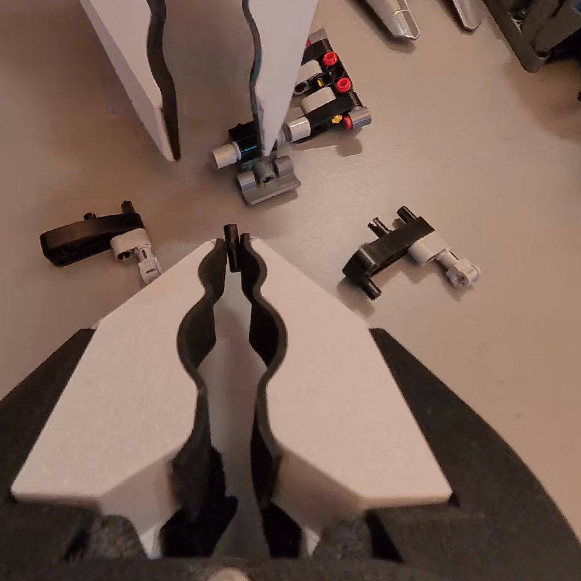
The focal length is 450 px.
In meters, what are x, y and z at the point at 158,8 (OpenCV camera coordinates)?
(-0.041, -0.087, 0.134)

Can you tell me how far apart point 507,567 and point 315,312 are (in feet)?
0.179

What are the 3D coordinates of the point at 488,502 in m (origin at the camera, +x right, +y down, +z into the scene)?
(0.027, 0.030, 0.068)

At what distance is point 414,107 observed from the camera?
0.214m

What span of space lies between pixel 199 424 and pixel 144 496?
0.53 inches

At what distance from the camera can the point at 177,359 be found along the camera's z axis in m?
0.084

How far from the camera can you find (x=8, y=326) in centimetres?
16.5

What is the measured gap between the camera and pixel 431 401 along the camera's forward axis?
0.083 metres

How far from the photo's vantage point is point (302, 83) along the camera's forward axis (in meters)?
0.204

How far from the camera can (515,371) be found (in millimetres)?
172

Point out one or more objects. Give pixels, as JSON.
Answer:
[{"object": "small black pin", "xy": [229, 246]}]

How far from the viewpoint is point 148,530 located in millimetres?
71

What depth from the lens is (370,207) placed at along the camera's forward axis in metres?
0.194
